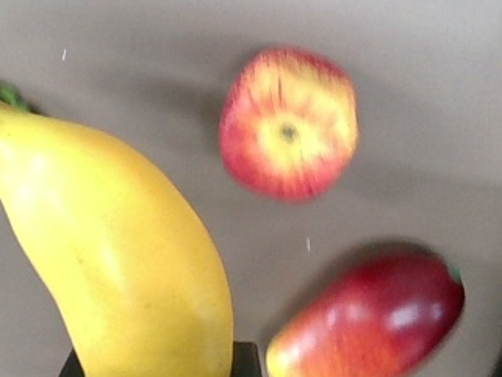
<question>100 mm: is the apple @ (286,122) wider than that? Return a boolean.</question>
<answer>False</answer>
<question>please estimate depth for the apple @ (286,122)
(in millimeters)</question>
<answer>Roughly 270 mm</answer>
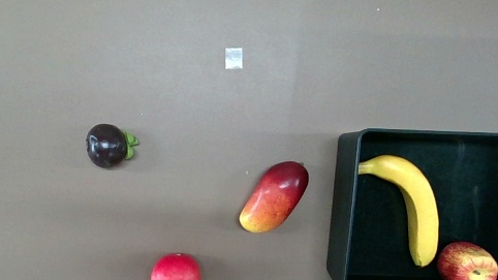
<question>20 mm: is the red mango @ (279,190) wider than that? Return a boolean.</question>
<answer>True</answer>
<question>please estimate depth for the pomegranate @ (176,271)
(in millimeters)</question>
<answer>Roughly 574 mm</answer>
